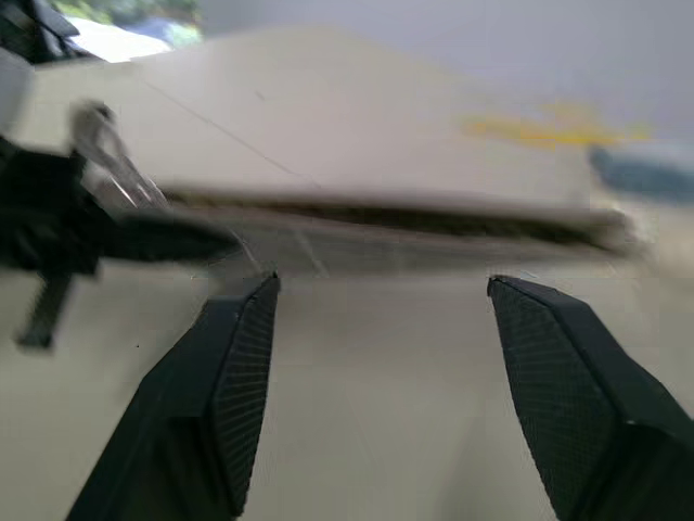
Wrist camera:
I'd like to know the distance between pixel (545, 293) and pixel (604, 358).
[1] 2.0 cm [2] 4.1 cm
[1] 2.0 cm
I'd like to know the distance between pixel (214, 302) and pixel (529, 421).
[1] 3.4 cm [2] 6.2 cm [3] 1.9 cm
[2] 6.2 cm
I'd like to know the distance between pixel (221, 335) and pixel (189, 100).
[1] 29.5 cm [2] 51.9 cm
[2] 51.9 cm
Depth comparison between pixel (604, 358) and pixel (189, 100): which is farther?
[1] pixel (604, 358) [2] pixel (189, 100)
[2] pixel (189, 100)
